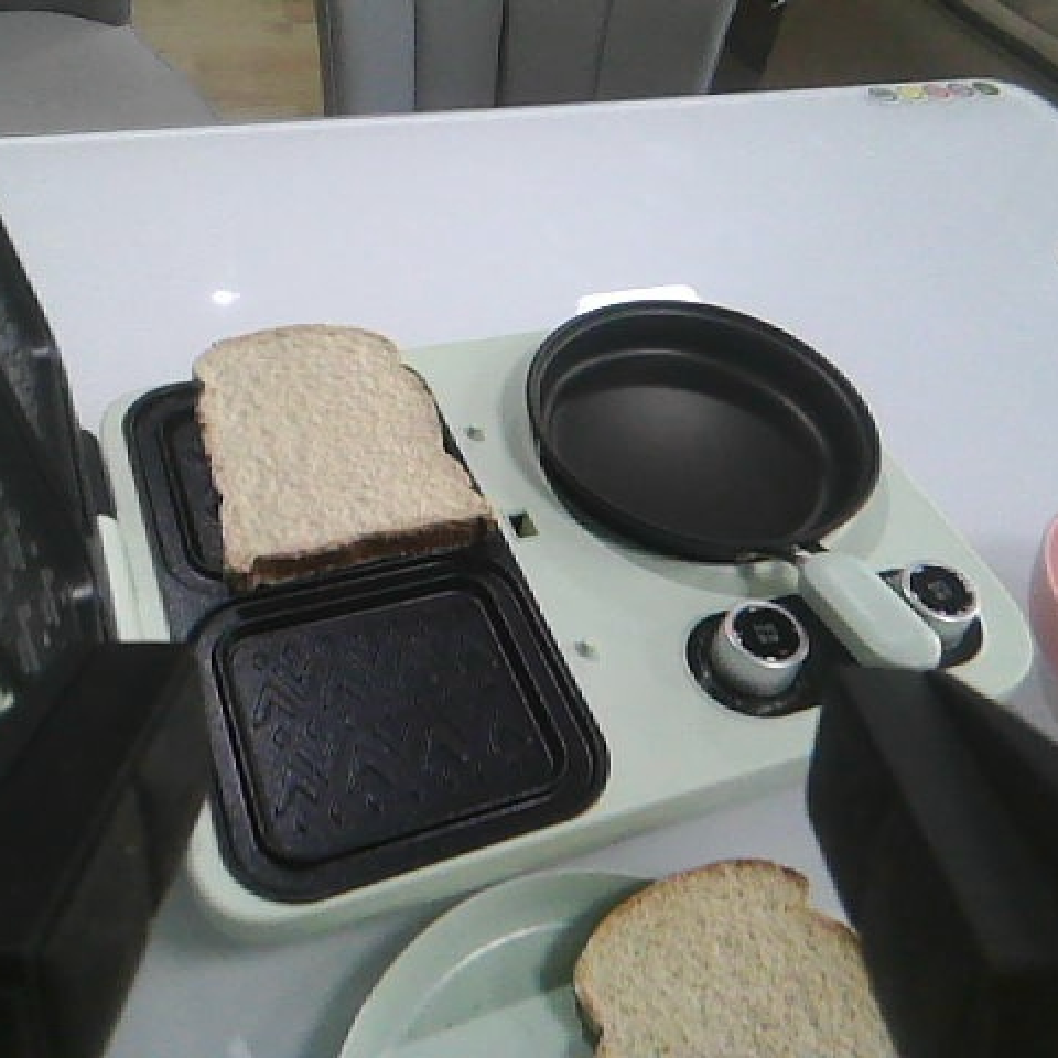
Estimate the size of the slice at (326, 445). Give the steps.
True size ≈ 9.7 cm
Edge pixels: (211, 468), (438, 423)
Size in pixels = sqrt((438 - 211)^2 + (468 - 423)^2) = 231 px
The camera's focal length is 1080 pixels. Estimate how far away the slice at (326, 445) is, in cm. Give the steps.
Distance = focal length * true size / size in pixels = 1080 * 9.7 / 231 = 45.4 cm
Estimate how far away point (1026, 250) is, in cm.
79.2
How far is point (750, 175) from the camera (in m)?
0.811
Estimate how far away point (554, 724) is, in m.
0.391
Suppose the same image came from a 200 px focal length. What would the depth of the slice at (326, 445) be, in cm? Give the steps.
Distance = focal length * true size / size in pixels = 200 * 9.7 / 231 = 8.4 cm
